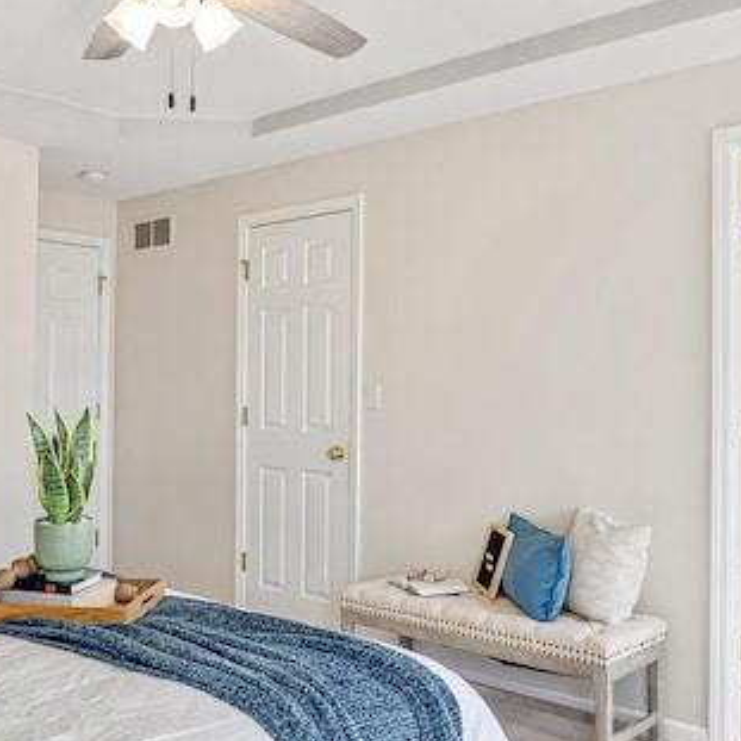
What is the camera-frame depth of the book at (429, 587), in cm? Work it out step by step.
Opposite edges: (394, 584), (467, 586)
Real size across the view ≈ 27.7 cm
Size in pixels = √((467 − 394)² + (586 − 584)²) = 73 px
Focal length ≈ 950 px
Depth = focal length × real size / size in pixels = 950 × 27.7 / 73 = 360.5 cm
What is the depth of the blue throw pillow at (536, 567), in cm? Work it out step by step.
Opposite edges: (542, 527), (533, 619)
Real size across the view ≈ 31.7 cm
Size in pixels = √((542 − 533)² + (619 − 527)²) = 92 px
Depth = focal length × real size / size in pixels = 950 × 31.7 / 92 = 327.3 cm
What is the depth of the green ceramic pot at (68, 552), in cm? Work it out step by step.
Opposite edges: (64, 521), (64, 581)
Real size across the view ≈ 15.8 cm
Size in pixels = 581 − 521 = 60 px
Depth = focal length × real size / size in pixels = 950 × 15.8 / 60 = 250.2 cm
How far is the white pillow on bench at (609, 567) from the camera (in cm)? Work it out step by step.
Opposite edges: (604, 513), (604, 624)
Real size across the view ≈ 37.6 cm
Size in pixels = 624 − 513 = 111 px
Depth = focal length × real size / size in pixels = 950 × 37.6 / 111 = 321.8 cm
